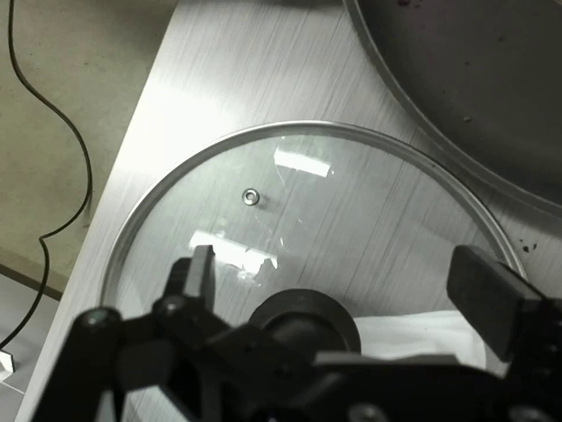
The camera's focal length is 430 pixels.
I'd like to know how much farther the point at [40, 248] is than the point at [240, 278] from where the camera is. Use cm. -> Roughly 91.4 cm farther from the camera.
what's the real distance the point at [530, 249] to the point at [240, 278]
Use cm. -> They're about 16.7 cm apart.
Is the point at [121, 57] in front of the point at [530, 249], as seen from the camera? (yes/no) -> No.
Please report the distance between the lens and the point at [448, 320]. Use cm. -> The point at [448, 320] sits about 24.7 cm away.
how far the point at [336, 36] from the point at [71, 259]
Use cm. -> About 113.3 cm apart.
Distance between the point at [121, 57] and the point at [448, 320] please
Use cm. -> About 115.6 cm.
